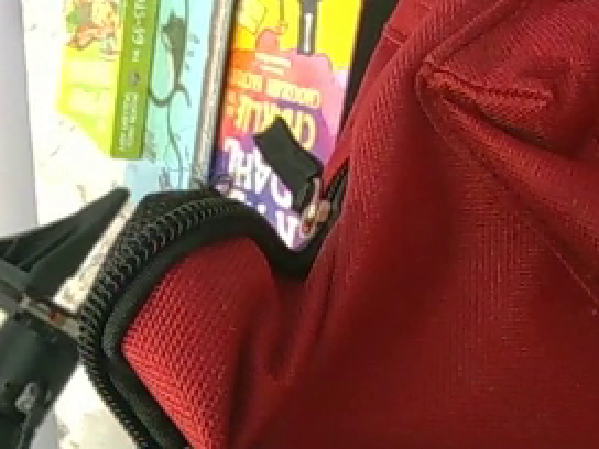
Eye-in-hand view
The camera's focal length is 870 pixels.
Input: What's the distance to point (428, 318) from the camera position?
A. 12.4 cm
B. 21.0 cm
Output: B. 21.0 cm
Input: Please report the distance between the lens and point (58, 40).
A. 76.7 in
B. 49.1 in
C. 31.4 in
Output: C. 31.4 in
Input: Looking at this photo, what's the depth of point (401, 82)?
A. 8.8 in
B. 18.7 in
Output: A. 8.8 in
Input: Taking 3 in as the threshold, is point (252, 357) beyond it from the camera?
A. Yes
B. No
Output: A. Yes
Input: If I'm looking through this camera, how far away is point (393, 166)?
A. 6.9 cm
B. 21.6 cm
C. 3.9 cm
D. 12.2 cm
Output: B. 21.6 cm
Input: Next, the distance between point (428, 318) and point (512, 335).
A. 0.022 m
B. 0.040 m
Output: A. 0.022 m
